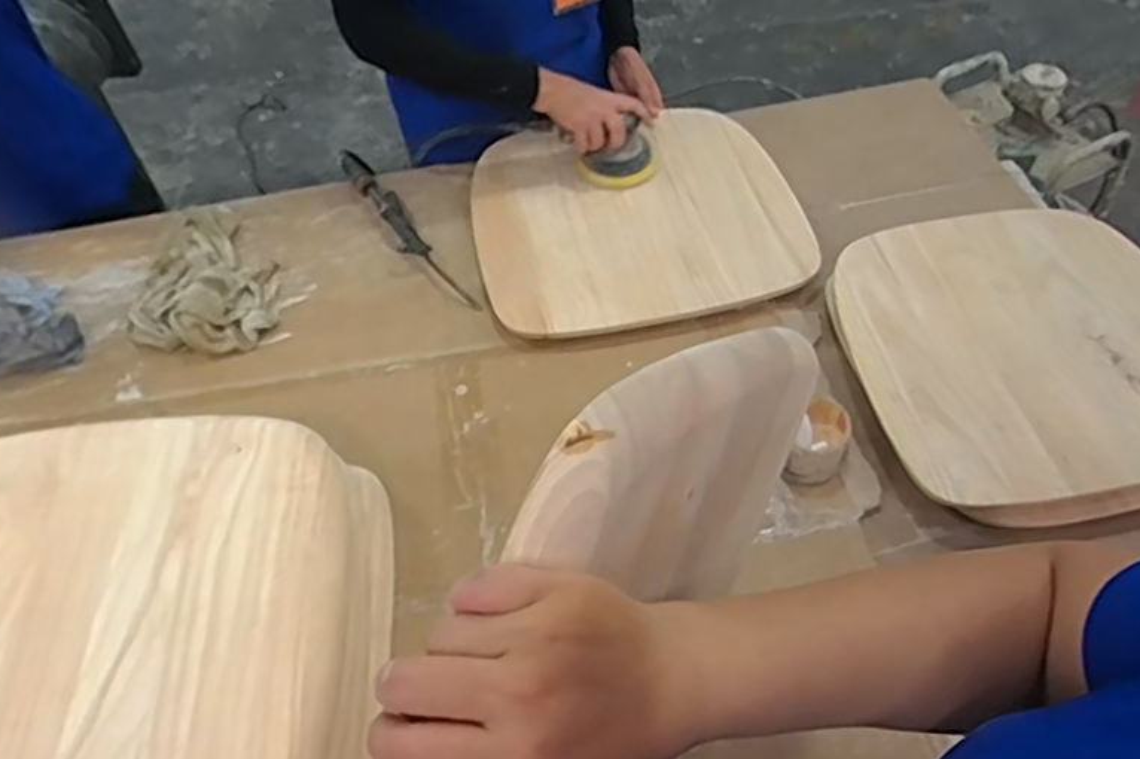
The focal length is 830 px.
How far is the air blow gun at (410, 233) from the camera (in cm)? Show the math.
Endpoints: (353, 152), (466, 305)
Real span ≈ 25.7 cm
Apparent span = √((466 − 353)² + (305 − 152)²) = 190 px
Distance = focal length × real span ÷ apparent span = 830 × 25.7 ÷ 190 = 112.3 cm
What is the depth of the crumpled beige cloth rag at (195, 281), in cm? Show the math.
Endpoints: (129, 307), (280, 307)
Real span ≈ 19.4 cm
Apparent span = 280 − 129 = 151 px
Distance = focal length × real span ÷ apparent span = 830 × 19.4 ÷ 151 = 106.6 cm
